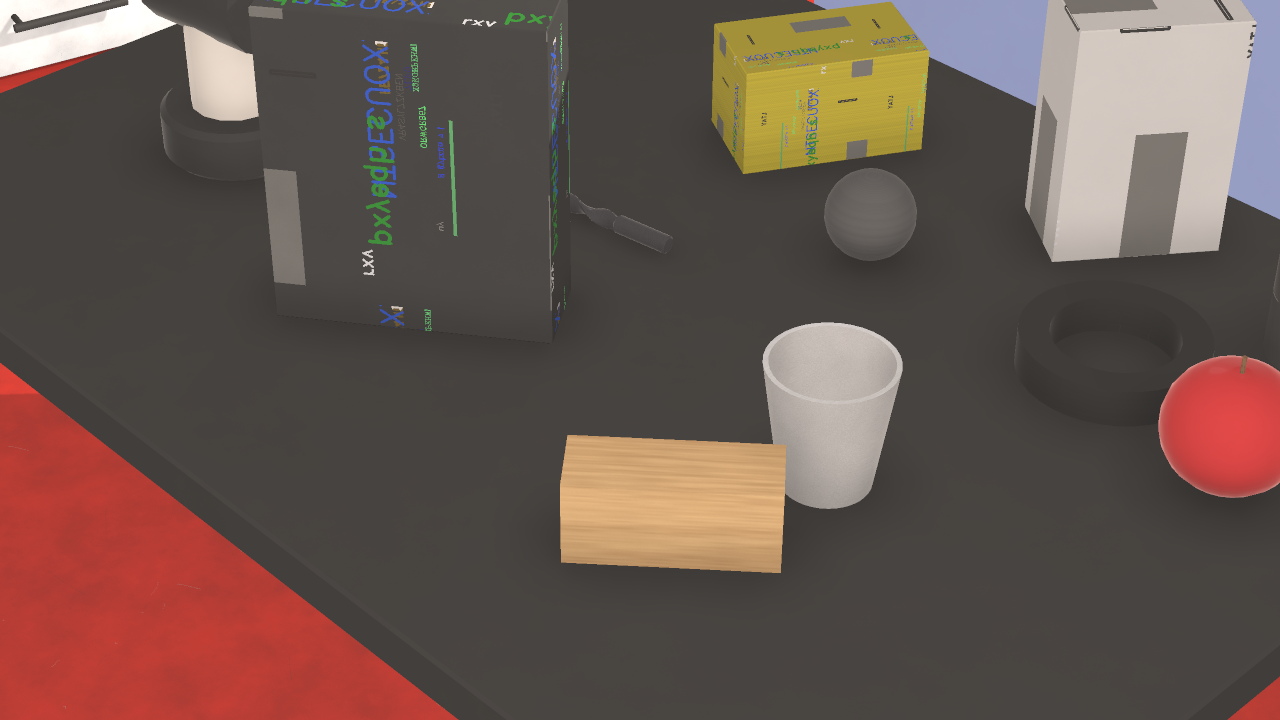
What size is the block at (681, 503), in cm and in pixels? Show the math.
Real span ≈ 11.4 cm
Opposite edges: (560, 498), (783, 509)
Span in the image = √((783 − 560)² + (509 − 498)²) = 223 px
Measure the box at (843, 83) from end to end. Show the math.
Real span ≈ 14.3 cm
Opposite edges: (712, 100), (927, 73)
Span in the image = √((927 − 712)² + (100 − 73)²) = 217 px
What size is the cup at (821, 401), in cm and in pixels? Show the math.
Real span ≈ 9.9 cm
Opposite edges: (796, 501), (842, 324)
Span in the image = √((842 − 796)² + (501 − 324)²) = 183 px
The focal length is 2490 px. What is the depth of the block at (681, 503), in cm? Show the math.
Depth = focal length × real span / span in the image = 2490 × 11.4 / 223 = 127.3 cm
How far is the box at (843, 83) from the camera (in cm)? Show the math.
Depth = focal length × real span / span in the image = 2490 × 14.3 / 217 = 164.1 cm
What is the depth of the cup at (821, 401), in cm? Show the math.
Depth = focal length × real span / span in the image = 2490 × 9.9 / 183 = 134.7 cm
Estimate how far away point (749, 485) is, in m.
1.277
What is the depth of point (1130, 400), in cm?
139.4
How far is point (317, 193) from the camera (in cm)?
143.1
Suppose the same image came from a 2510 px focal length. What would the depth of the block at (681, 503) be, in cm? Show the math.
Depth = focal length × real span / span in the image = 2510 × 11.4 / 223 = 128.3 cm
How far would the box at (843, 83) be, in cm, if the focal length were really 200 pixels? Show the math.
Depth = focal length × real span / span in the image = 200 × 14.3 / 217 = 13.2 cm
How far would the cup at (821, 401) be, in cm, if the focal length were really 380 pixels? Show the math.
Depth = focal length × real span / span in the image = 380 × 9.9 / 183 = 20.6 cm
